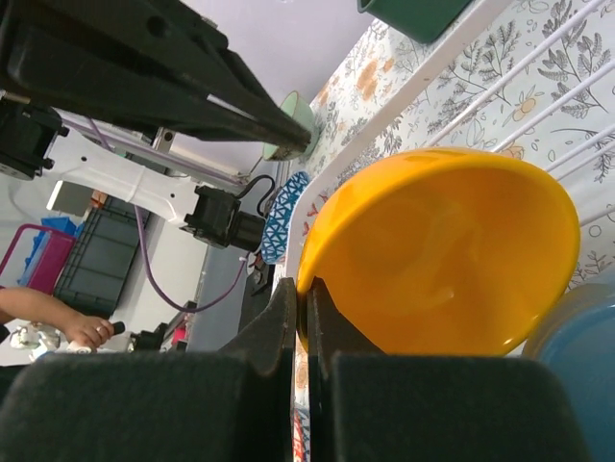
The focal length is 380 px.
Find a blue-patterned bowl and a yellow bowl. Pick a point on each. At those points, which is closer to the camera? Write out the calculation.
Blue-patterned bowl: pixel (279, 220), depth ≈ 49.6 cm
Yellow bowl: pixel (443, 250), depth ≈ 18.0 cm
Depths: 18.0 < 49.6
Answer: yellow bowl
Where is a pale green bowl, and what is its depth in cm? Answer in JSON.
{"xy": [295, 106], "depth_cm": 56.2}
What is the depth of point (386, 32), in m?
0.520
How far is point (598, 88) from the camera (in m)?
0.220
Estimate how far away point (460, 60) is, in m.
0.349
